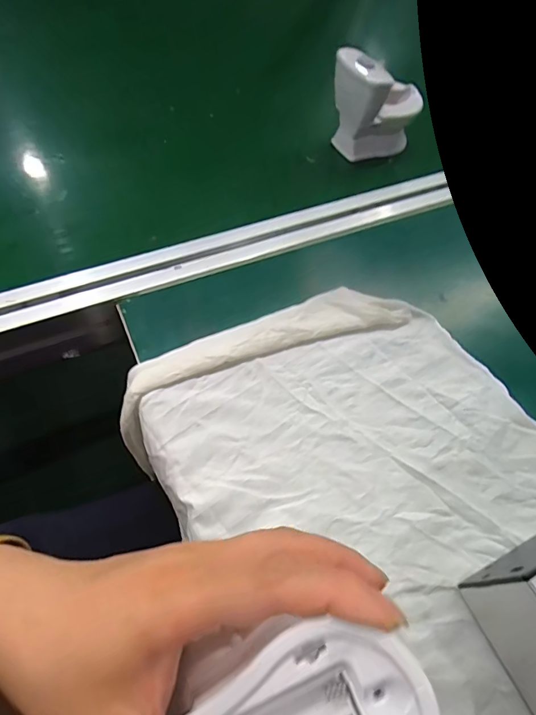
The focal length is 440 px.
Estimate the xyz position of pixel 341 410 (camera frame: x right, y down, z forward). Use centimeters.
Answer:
(5.7, 4.1, 34.0)

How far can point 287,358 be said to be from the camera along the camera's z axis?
1.176 feet

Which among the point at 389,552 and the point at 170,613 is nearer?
the point at 170,613

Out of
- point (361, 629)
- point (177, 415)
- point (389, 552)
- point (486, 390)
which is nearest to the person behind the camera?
point (361, 629)

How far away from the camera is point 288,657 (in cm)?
15.3

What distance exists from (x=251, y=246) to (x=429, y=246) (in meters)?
1.070

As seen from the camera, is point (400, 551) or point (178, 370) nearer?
point (400, 551)

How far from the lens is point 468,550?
0.297 meters

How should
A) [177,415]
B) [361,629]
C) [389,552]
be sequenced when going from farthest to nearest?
[177,415]
[389,552]
[361,629]

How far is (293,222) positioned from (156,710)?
0.388 metres

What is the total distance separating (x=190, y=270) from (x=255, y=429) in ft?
0.531

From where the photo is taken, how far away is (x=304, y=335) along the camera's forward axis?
36.3 cm

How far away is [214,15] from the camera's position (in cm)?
93.7

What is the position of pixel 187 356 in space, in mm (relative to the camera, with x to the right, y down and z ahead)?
(-62, -1, 342)

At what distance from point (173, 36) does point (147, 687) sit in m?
1.126

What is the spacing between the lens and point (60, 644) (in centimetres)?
16.4

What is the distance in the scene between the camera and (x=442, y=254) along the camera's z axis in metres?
1.365

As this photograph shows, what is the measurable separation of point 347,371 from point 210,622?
23.2 centimetres

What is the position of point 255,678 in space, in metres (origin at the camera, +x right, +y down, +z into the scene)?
(-0.004, 0.110, 0.151)

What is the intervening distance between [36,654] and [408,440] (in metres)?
0.259

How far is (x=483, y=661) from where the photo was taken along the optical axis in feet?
0.865

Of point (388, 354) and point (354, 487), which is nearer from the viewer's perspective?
point (354, 487)

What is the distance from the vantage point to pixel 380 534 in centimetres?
29.8
